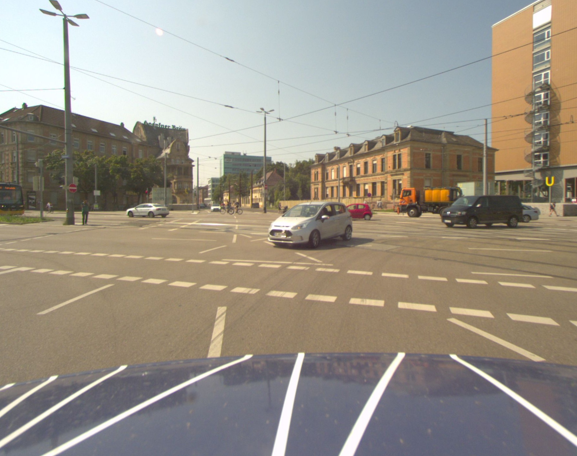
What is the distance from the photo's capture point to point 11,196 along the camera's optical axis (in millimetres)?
30855

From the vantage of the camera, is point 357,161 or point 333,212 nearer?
point 333,212

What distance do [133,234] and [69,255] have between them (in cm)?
514

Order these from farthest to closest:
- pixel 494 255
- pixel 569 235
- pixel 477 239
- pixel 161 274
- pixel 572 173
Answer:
1. pixel 572 173
2. pixel 569 235
3. pixel 477 239
4. pixel 494 255
5. pixel 161 274

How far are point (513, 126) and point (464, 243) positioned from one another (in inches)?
2380

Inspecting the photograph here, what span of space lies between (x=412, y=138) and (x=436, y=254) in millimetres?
40366

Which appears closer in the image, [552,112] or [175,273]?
[175,273]

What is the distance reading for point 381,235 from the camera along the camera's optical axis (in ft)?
47.4

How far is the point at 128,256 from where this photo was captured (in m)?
9.52

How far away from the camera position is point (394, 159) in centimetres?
4762

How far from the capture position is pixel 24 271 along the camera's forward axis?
7.94m

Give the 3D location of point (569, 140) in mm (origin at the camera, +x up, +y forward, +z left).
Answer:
(14697, 46677, -47430)

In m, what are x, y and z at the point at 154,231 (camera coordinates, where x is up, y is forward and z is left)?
(-0.12, 17.13, 7.46)

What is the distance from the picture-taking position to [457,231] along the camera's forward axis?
1576 centimetres

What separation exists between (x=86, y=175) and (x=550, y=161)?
264 ft

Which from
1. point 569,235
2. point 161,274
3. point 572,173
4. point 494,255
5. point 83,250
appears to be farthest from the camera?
point 572,173

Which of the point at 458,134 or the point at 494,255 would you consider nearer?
the point at 494,255

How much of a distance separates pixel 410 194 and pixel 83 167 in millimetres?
47316

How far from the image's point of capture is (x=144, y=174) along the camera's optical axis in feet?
203

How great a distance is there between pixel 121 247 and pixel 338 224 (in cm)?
818

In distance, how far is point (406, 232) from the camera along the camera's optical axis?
50.7 ft

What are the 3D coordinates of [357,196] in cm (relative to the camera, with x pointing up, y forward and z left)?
(578, 5347, -1273)

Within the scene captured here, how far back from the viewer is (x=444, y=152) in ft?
151
